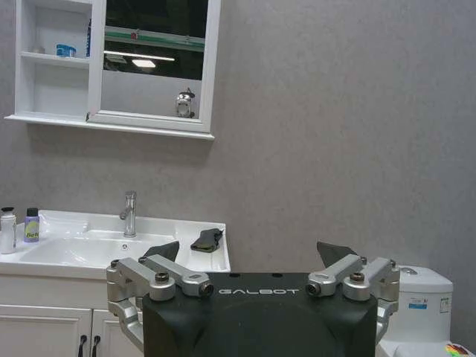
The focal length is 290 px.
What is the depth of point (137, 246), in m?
1.11
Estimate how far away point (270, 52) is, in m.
1.15
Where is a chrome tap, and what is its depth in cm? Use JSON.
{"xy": [128, 215], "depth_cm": 110.6}
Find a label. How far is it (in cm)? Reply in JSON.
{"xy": [417, 303], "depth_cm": 110.4}
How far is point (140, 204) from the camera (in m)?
1.20
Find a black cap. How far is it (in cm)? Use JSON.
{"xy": [32, 212], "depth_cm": 96.6}
